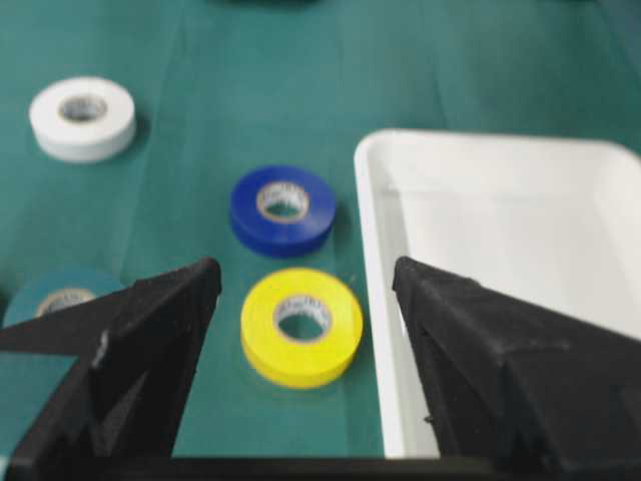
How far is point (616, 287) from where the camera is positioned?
0.462m

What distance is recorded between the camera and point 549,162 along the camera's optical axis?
49.6 centimetres

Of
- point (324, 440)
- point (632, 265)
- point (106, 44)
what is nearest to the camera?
point (324, 440)

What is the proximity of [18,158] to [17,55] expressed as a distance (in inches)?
5.18

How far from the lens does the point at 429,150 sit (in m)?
0.483

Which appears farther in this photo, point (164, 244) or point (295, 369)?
point (164, 244)

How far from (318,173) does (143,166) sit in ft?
0.434

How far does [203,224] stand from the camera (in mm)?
457

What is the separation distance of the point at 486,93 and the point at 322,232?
0.253 meters

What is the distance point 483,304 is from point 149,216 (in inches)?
14.75

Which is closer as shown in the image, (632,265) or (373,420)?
(373,420)

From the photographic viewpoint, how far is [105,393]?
0.091m

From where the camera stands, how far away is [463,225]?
482 mm

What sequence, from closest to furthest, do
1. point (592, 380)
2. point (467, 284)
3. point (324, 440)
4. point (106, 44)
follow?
point (592, 380)
point (467, 284)
point (324, 440)
point (106, 44)

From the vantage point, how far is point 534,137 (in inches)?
22.12

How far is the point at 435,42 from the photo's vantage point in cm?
64.1

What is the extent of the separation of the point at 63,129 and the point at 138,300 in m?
0.403

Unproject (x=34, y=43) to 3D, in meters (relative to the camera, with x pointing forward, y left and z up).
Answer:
(0.569, 0.247, 0.181)

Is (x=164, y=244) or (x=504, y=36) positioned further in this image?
(x=504, y=36)

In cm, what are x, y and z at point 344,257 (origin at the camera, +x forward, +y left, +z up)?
(45.3, -1.9, -0.5)

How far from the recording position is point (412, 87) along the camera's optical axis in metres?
0.589

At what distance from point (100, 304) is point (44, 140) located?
16.09 inches

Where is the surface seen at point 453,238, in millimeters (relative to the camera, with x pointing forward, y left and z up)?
(473, -99, 8)
